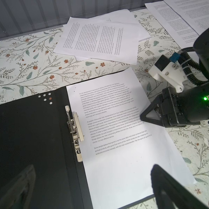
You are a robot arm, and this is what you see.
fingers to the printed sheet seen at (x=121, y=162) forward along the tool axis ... 12.2 cm.
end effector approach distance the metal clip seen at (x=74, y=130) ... 17.2 cm.
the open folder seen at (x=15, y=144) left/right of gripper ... Left.
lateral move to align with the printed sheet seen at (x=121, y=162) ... Right: 6.8 cm.
